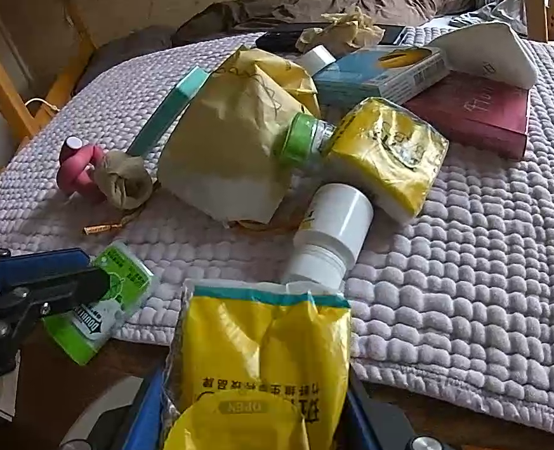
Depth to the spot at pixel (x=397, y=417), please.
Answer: 8.4 centimeters
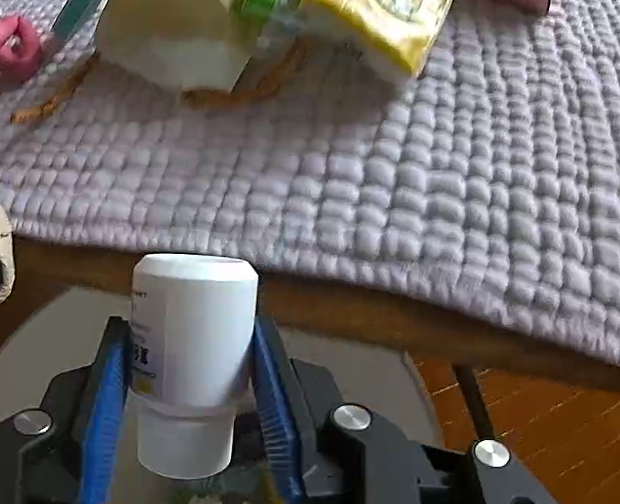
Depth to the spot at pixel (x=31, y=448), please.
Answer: 6.3 centimeters
